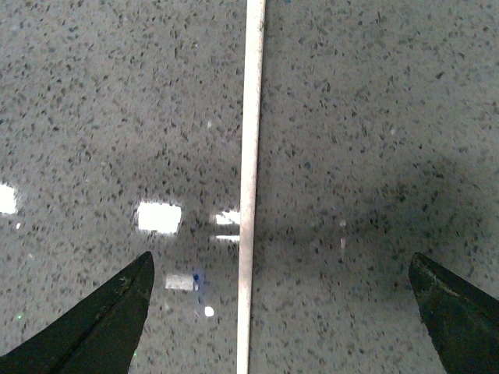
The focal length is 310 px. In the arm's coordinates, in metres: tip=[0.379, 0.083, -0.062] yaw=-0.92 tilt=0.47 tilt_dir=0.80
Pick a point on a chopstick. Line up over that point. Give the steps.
Chopstick: at (249, 179)
Going straight down, the gripper lands at: (273, 236)
Gap right in the picture ≈ -0.010 m
Gap up in the picture ≈ 0.024 m
Picture right, in the arm's axes = (cos(yaw), sin(yaw)) = (cos(-0.92), sin(-0.92)) = (0.606, -0.796)
Picture up, in the arm's axes = (-sin(yaw), cos(yaw)) = (0.796, 0.606)
Move = gap right × picture right + gap up × picture up = -0.010 × (0.606, -0.796) + 0.024 × (0.796, 0.606) = (0.013, 0.023) m
New position = tip + move = (0.379, 0.083) + (0.013, 0.023) = (0.392, 0.106) m
Length of the move = √(0.013² + 0.023²) = 0.026 m
Lined up before moving (within 0.02 m)? 0.026 ≥ 0.02, so no
